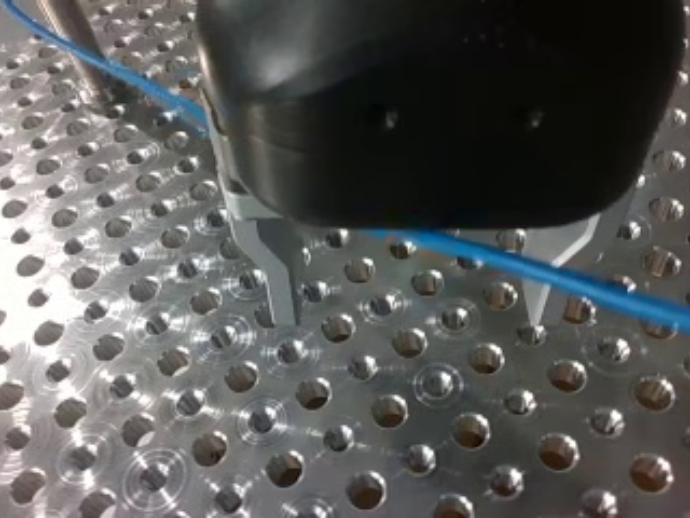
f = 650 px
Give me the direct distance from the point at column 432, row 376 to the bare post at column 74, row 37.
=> approx 0.171 m
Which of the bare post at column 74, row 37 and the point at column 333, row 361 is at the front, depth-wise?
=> The point at column 333, row 361 is the nearer one.
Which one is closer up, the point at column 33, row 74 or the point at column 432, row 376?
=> The point at column 432, row 376.
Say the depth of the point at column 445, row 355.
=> 0.170 m, roughly.
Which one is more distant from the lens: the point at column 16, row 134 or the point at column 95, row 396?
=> The point at column 16, row 134, by depth.
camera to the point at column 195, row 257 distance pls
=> That's 0.202 m.
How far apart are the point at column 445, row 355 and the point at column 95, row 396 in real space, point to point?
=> My estimate is 0.094 m.
